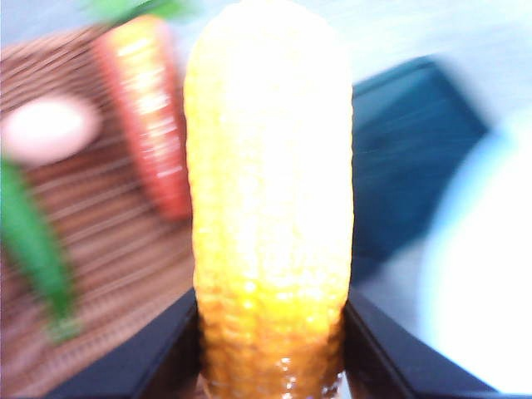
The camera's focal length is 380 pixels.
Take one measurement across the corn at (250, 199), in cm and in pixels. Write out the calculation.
Actual size ≈ 4.2 cm
Opposite edges: (192, 200), (352, 198)
Apparent size = √((352 − 192)² + (200 − 198)²) = 160 px
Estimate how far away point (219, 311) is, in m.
0.09
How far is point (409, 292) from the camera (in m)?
0.33
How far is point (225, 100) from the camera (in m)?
0.09
